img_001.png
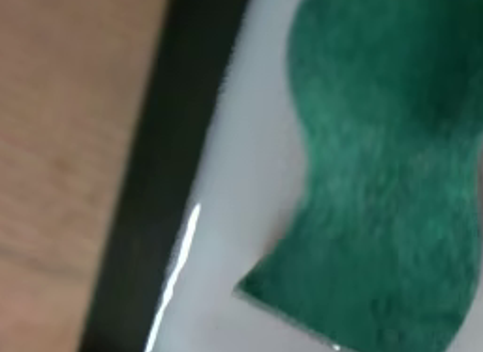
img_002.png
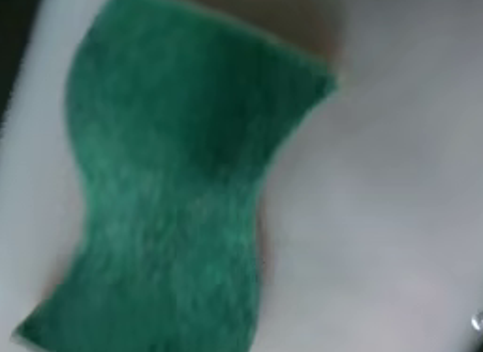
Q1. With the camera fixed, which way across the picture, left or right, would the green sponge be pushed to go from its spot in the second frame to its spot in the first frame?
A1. right

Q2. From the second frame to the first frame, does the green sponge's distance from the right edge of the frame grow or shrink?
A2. shrink

